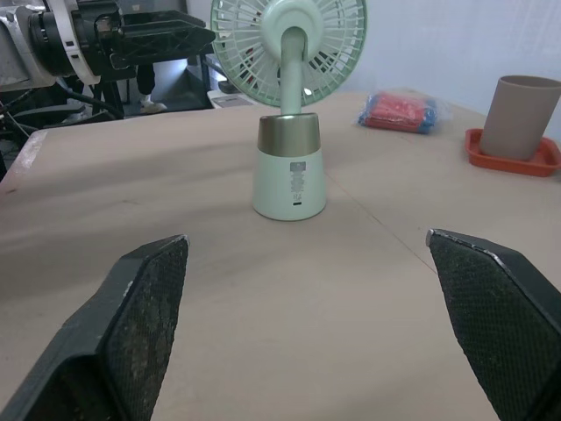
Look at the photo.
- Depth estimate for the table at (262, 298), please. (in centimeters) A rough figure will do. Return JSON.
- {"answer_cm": 26}
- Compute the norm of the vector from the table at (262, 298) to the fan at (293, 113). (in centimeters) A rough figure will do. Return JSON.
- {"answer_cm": 16}
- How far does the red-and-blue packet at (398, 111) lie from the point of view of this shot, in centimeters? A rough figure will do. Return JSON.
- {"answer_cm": 56}
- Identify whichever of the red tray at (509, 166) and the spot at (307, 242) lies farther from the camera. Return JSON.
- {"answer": "red tray at (509, 166)"}
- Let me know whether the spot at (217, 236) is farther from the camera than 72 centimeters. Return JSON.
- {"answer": false}
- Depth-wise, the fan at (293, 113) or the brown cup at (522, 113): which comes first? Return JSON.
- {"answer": "fan"}
